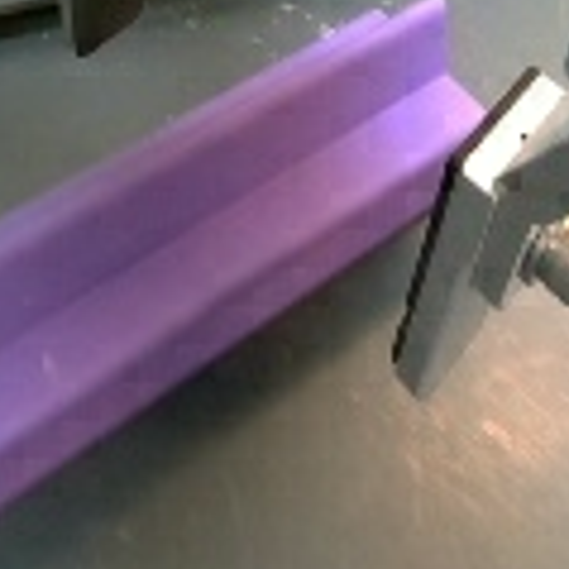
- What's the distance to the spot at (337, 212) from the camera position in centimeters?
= 17.1
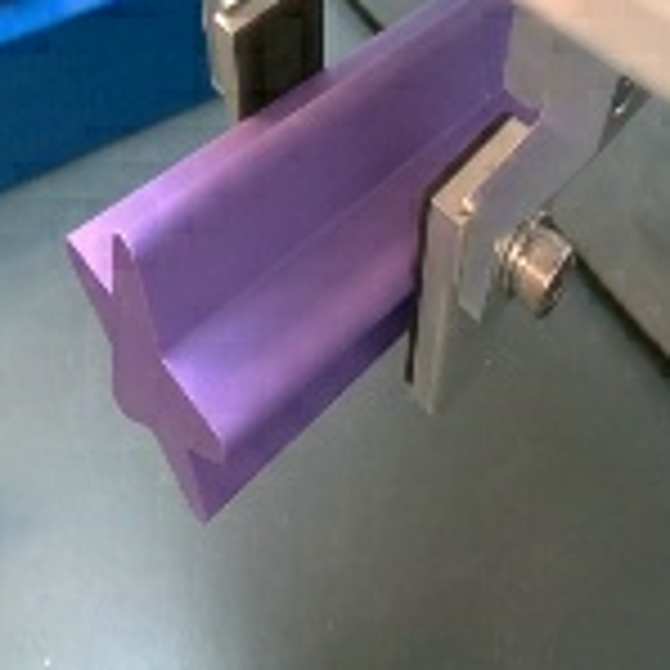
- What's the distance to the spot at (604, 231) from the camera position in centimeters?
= 27.7
